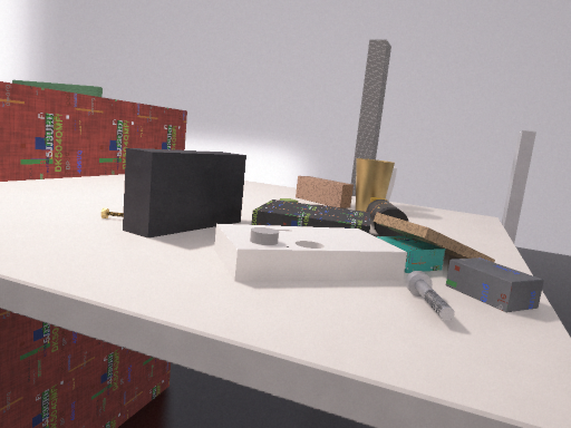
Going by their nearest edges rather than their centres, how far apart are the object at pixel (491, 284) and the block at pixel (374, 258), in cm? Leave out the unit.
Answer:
4.4
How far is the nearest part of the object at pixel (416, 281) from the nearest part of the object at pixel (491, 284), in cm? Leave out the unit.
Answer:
4.2
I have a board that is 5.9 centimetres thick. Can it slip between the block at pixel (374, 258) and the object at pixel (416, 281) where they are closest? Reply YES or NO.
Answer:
NO.
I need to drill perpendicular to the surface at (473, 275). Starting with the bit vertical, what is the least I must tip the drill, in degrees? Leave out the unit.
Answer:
89
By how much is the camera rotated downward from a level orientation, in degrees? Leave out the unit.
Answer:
10
